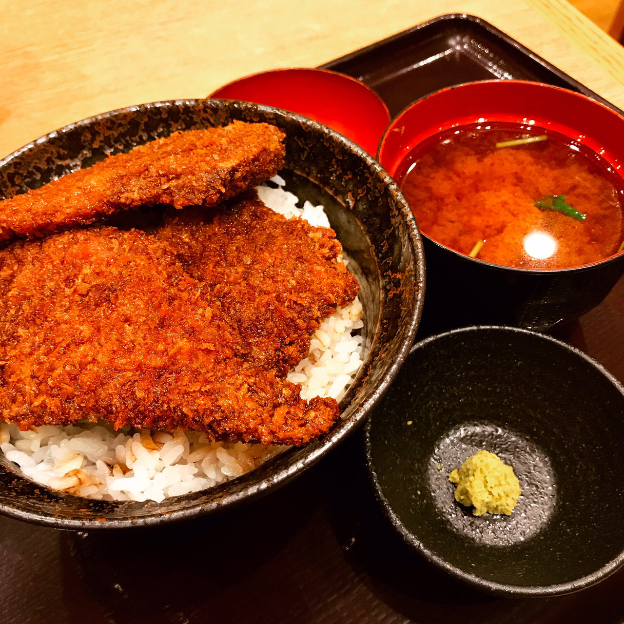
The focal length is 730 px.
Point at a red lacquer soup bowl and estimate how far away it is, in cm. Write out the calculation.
Pixel: (317, 100)
Opposite edges: (218, 88), (389, 120)
Span in the image = sqrt((389 - 218)^2 + (120 - 88)^2) = 174 px
True span ≈ 9.3 cm
Depth = focal length * true span / span in the image = 730 * 9.3 / 174 = 39.0 cm
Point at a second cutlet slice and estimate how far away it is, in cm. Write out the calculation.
Pixel: (264, 274)
Opposite edges: (182, 210), (320, 321)
Span in the image = sqrt((320 - 182)^2 + (321 - 210)^2) = 177 px
True span ≈ 6.2 cm
Depth = focal length * true span / span in the image = 730 * 6.2 / 177 = 25.6 cm
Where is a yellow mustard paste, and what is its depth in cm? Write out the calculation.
Pixel: (486, 484)
Opposite edges: (456, 468), (516, 502)
Span in the image = sqrt((516 - 456)^2 + (502 - 468)^2) = 69 px
True span ≈ 2.7 cm
Depth = focal length * true span / span in the image = 730 * 2.7 / 69 = 28.6 cm
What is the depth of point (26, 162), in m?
0.27
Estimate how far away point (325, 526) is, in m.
0.27
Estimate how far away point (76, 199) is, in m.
0.25
